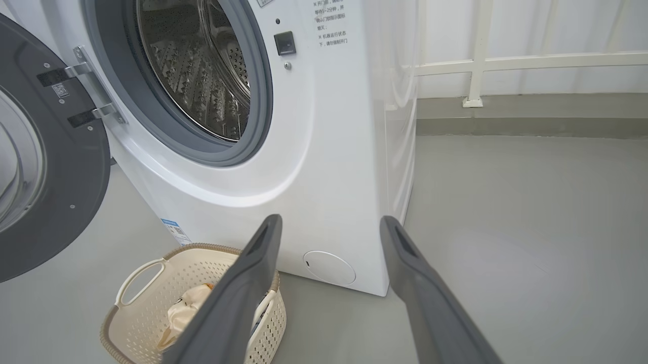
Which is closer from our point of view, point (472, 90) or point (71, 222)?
point (71, 222)

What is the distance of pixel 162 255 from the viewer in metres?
0.67

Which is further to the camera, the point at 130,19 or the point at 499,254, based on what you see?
the point at 499,254

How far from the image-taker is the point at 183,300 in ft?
1.47

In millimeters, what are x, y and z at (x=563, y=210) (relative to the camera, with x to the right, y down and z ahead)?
(537, 67, 538)

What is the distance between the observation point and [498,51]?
0.80 m

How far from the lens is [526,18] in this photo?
0.72m

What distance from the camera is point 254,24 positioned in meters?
0.26

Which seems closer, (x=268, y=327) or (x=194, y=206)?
(x=268, y=327)

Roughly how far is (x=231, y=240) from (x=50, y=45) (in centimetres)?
44.9

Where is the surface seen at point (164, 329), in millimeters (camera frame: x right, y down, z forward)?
(-295, 279, 459)

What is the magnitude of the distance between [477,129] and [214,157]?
2.712 feet

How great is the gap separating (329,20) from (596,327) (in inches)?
22.04

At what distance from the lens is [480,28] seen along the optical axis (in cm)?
75.4

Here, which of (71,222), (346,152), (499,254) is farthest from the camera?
(499,254)

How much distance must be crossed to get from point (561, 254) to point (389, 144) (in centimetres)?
43.7

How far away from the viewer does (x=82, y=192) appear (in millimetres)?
421

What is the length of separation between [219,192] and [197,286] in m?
0.20

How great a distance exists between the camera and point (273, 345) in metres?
0.39

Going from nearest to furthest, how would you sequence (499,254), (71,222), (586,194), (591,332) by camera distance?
(591,332)
(71,222)
(499,254)
(586,194)

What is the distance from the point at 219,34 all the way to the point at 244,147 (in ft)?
1.24

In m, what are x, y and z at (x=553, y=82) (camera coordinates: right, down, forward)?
(0.796, -0.339, 0.830)

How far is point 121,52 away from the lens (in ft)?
1.27
